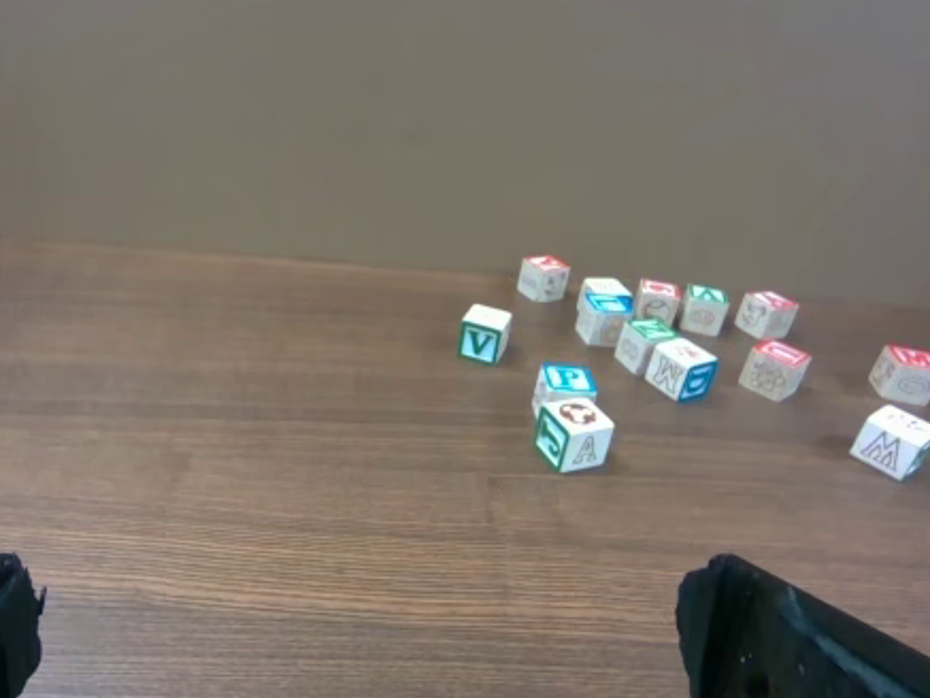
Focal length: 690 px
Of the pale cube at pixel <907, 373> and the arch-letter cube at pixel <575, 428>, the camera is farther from the pale cube.
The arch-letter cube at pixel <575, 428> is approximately 4.3 cm in width.
